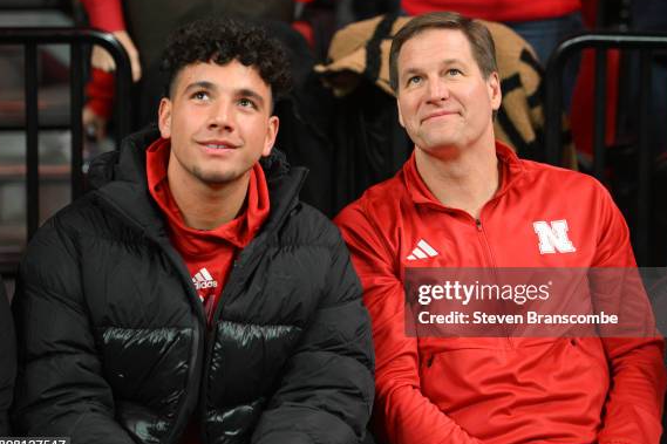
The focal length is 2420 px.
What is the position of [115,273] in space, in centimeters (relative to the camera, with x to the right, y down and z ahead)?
(-49, 12, 549)

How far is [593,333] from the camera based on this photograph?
20.2 feet

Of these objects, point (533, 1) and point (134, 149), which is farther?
point (533, 1)

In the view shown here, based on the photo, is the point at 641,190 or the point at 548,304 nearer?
the point at 548,304

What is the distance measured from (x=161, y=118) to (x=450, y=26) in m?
0.88

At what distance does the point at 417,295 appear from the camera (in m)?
6.10

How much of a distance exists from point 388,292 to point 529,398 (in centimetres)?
48

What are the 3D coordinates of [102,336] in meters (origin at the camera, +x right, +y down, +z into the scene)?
(-0.52, 0.26, 5.45)

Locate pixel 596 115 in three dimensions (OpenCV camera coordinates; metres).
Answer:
(0.82, -0.33, 7.53)

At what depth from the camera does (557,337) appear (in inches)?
237

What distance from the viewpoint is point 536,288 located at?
20.0 feet

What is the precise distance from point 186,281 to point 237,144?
0.39 meters

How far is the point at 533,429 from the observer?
225 inches

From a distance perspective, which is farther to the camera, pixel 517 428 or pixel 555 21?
pixel 555 21

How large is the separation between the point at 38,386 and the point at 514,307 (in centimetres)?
136

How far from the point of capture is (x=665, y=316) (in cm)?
652

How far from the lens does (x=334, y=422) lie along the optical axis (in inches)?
215

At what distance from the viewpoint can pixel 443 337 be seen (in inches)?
236

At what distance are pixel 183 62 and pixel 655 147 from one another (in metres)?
3.44

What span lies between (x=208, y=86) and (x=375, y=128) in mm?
2126

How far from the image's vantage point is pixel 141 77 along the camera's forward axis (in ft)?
26.3
